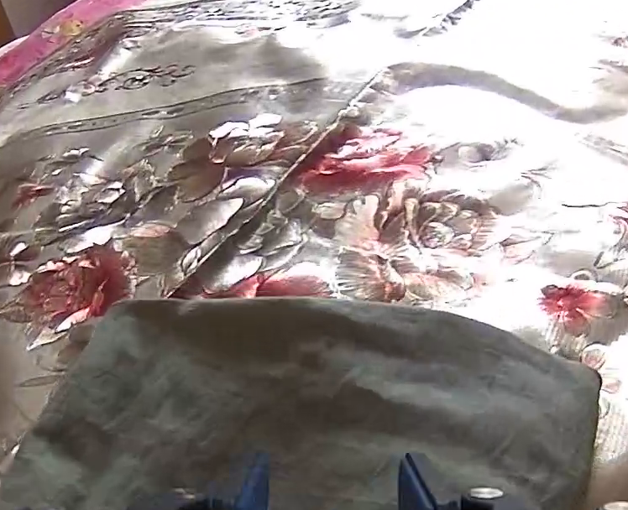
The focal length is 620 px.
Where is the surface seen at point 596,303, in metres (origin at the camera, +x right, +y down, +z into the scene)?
(0.132, 0.020, 0.270)

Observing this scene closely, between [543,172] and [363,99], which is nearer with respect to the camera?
[543,172]

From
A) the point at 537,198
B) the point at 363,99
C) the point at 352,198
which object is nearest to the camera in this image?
the point at 537,198

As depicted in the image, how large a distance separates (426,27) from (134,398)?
48.0 cm

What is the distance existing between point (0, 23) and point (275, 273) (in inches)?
63.69

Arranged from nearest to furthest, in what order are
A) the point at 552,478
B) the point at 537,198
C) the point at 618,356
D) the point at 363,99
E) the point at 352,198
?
the point at 552,478 < the point at 618,356 < the point at 537,198 < the point at 352,198 < the point at 363,99

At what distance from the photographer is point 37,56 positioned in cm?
104.4

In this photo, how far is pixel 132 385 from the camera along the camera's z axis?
224 mm

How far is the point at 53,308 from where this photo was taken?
0.349 m

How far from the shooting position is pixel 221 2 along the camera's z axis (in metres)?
0.892

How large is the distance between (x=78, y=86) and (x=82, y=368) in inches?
21.36

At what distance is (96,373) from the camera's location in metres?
0.229

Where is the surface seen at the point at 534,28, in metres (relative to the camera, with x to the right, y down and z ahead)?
(0.208, -0.221, 0.548)

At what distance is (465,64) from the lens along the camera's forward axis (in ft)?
1.621

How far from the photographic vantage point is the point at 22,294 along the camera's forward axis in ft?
1.185

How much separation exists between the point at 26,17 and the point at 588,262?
2.495 meters

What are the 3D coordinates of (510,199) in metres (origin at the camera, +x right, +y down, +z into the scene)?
(0.113, -0.034, 0.349)

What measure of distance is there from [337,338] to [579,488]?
0.329ft

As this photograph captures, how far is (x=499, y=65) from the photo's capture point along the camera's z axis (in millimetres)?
492

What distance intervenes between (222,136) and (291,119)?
5.8cm

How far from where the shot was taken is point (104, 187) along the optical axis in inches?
18.70

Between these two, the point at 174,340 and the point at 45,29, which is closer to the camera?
the point at 174,340

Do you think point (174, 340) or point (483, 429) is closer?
point (483, 429)
